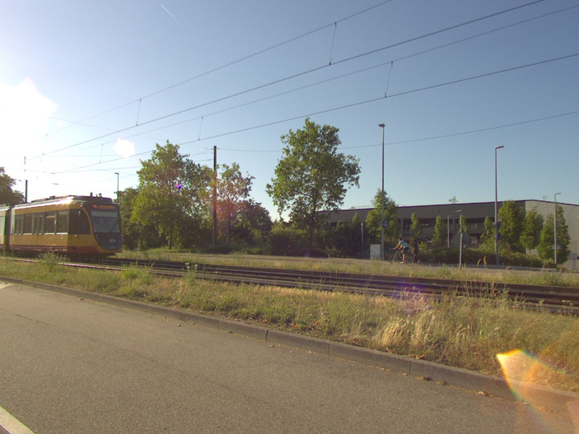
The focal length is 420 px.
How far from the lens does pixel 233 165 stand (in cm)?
4170

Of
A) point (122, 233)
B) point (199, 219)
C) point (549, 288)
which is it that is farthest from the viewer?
point (199, 219)

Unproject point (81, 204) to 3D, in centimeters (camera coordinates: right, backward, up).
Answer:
(-1140, -2224, 67)

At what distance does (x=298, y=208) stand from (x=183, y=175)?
2098 cm

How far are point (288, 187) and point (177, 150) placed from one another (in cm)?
2285

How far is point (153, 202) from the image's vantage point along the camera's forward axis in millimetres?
47940

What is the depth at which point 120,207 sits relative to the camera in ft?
74.7

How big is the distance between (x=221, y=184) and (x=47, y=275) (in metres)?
29.9

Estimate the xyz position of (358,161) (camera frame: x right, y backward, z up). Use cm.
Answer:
(601, -3713, 473)

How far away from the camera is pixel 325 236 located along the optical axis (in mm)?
43110

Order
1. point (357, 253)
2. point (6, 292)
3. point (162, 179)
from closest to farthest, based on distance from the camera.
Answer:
point (6, 292) → point (357, 253) → point (162, 179)

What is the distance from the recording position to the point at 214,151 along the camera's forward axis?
4635 centimetres

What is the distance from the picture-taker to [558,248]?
48.5 metres

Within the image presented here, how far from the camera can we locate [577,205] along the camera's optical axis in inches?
3116

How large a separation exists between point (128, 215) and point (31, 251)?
328 inches

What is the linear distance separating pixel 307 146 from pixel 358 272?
21038 millimetres

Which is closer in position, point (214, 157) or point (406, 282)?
point (406, 282)

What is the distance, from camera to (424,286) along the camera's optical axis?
1259cm

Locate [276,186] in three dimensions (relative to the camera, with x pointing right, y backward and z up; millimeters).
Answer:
(-1215, -37950, 2674)

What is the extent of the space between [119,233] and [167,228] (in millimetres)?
33095

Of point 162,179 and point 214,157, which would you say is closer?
point 214,157

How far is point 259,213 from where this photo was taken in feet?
141

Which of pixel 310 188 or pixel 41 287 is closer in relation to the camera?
pixel 41 287
